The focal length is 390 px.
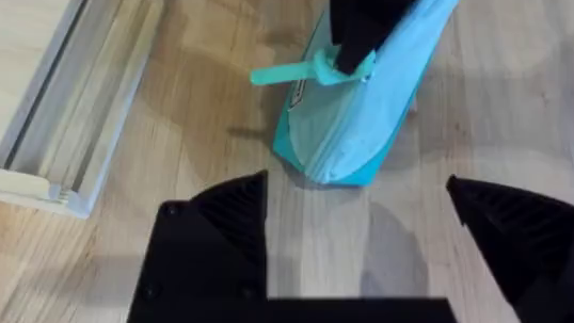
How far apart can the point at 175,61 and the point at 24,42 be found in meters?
0.104

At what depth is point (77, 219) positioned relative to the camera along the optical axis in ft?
0.819

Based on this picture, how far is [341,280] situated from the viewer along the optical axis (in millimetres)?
269

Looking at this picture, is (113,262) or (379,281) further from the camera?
(379,281)

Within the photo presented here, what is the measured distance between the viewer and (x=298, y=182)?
11.27 inches

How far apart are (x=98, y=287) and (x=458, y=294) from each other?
0.244 m

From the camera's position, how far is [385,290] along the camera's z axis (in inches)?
10.73

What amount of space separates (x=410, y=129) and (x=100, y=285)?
0.831 feet

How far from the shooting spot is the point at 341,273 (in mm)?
270

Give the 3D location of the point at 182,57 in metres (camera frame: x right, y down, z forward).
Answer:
(-0.082, -0.082, 0.303)

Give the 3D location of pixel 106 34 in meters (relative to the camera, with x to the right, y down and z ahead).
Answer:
(-0.125, -0.088, 0.264)

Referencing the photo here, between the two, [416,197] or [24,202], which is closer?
[24,202]

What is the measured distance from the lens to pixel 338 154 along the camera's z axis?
0.775ft

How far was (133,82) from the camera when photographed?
0.283 m

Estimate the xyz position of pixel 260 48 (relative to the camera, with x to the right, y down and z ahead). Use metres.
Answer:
(-0.022, -0.093, 0.319)

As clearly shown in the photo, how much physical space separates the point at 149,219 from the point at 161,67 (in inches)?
4.65

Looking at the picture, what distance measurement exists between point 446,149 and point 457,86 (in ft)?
0.205

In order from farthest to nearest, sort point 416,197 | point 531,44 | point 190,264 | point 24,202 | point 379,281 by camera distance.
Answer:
1. point 531,44
2. point 416,197
3. point 379,281
4. point 24,202
5. point 190,264

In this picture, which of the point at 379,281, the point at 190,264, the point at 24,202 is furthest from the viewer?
the point at 379,281

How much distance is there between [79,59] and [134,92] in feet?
0.151

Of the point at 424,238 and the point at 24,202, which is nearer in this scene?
the point at 24,202

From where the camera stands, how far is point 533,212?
0.171 meters

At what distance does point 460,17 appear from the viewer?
370 mm
